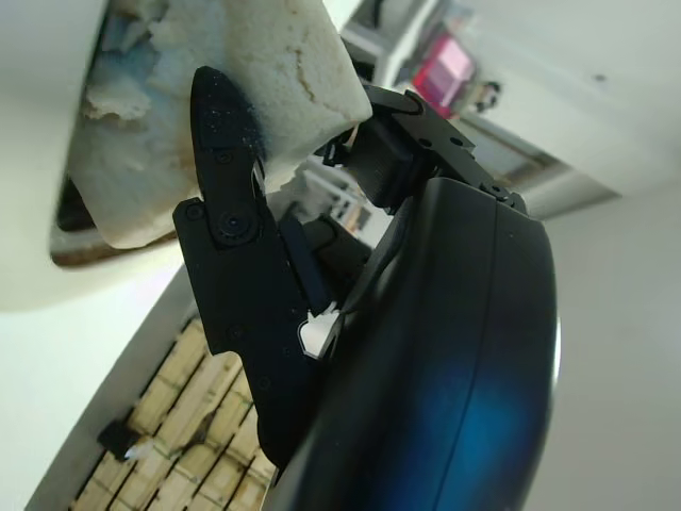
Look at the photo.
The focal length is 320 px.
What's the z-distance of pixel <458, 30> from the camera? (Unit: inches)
~54.2in

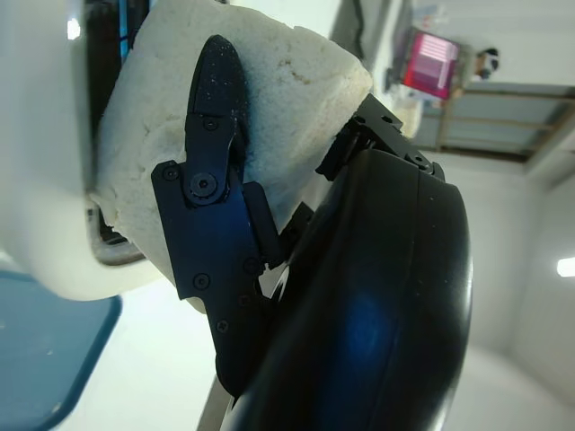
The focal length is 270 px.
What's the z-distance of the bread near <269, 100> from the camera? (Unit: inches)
~3.7in

